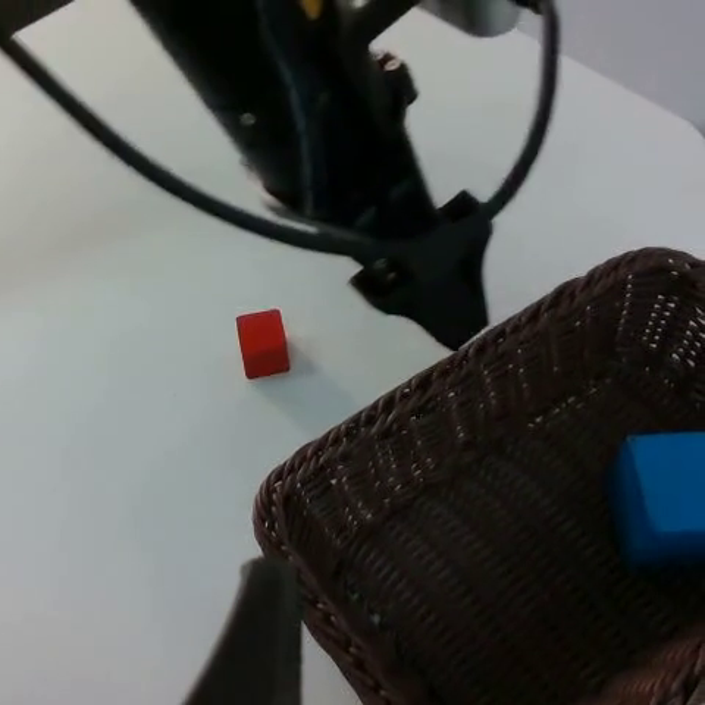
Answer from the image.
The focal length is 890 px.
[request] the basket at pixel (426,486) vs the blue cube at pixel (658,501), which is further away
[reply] the basket
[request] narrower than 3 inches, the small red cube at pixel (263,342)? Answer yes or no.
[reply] yes
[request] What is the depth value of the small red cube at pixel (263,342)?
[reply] 21.4 inches
